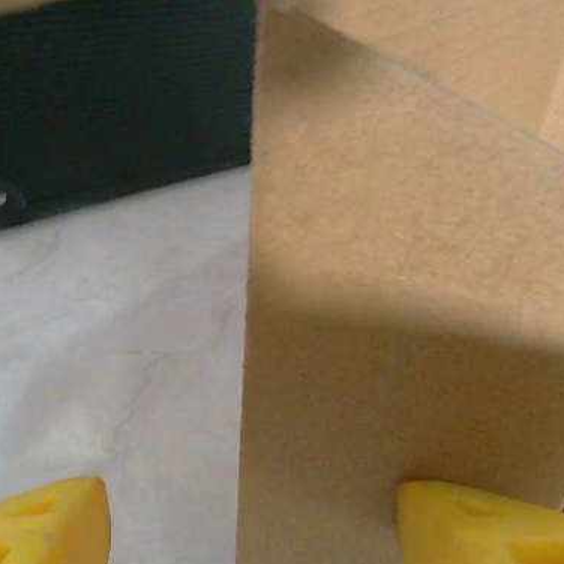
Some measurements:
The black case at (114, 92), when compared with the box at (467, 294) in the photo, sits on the left.
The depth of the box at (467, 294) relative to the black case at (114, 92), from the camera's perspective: closer.
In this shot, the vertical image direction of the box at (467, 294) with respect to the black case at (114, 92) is down.
